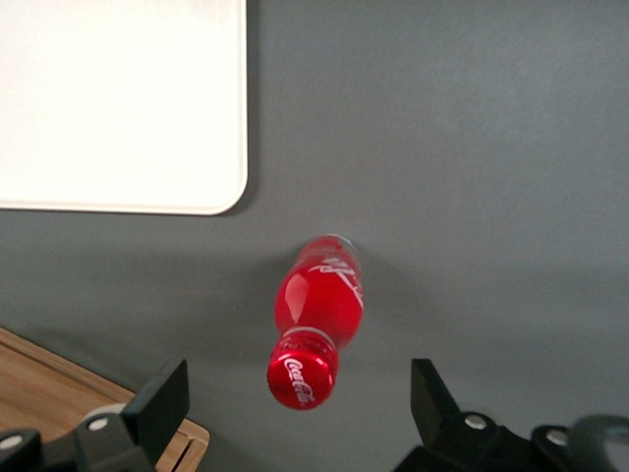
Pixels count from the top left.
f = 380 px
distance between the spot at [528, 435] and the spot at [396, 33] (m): 0.368
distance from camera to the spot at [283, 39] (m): 0.301
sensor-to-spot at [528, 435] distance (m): 0.343
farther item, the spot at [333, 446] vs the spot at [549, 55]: spot at [333, 446]
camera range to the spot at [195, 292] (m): 0.340
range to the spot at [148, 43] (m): 0.307
